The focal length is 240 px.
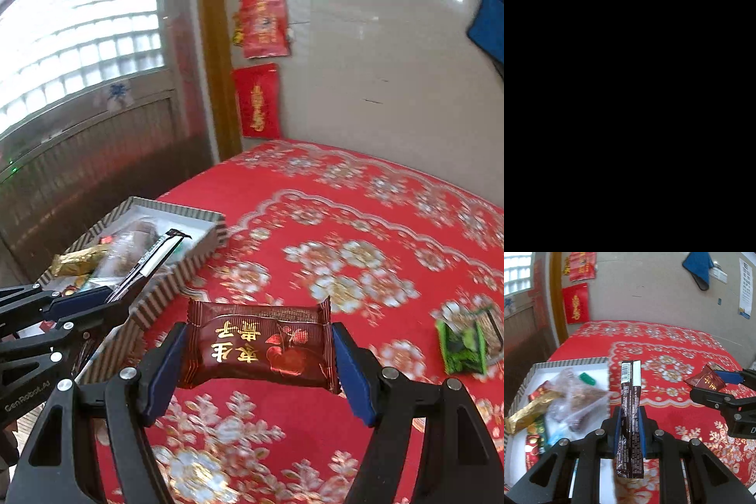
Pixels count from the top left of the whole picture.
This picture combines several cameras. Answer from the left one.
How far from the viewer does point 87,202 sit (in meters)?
0.514

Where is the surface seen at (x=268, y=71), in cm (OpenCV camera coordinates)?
(4.4, -54.9, 57.0)

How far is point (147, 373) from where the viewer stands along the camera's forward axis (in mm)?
72

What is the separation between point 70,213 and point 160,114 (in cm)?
37.4

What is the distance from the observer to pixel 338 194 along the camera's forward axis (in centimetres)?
40.4

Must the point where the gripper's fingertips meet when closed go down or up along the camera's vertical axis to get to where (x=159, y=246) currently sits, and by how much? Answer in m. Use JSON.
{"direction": "up", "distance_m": 0.046}

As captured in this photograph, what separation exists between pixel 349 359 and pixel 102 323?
144 millimetres

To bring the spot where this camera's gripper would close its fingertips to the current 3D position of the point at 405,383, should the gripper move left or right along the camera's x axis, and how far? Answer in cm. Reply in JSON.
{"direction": "right", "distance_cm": 4.8}

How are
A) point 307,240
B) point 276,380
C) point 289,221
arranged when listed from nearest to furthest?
point 276,380, point 307,240, point 289,221

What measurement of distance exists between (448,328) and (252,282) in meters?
0.229

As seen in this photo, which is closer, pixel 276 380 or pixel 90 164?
pixel 276 380

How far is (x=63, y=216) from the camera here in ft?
1.523

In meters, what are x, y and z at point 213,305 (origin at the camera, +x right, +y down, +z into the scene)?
(-0.020, 0.027, 0.118)

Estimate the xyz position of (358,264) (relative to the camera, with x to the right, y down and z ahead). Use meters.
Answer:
(0.132, 0.015, 0.278)

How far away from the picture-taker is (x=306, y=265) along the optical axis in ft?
0.939

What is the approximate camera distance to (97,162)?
49.6 centimetres

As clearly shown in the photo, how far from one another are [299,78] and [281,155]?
0.260 meters

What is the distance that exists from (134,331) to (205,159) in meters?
0.702

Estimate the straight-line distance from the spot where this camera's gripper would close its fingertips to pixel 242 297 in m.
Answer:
0.133

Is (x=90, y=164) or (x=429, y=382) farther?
(x=90, y=164)

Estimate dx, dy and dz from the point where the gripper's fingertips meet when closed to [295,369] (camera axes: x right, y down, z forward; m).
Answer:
(0.014, 0.008, -0.036)

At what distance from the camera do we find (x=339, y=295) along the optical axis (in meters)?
0.247

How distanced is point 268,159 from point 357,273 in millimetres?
394

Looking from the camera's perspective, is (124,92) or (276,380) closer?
(276,380)

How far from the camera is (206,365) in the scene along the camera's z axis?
95 millimetres

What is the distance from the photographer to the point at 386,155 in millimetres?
530

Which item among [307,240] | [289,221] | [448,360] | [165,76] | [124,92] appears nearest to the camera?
[448,360]
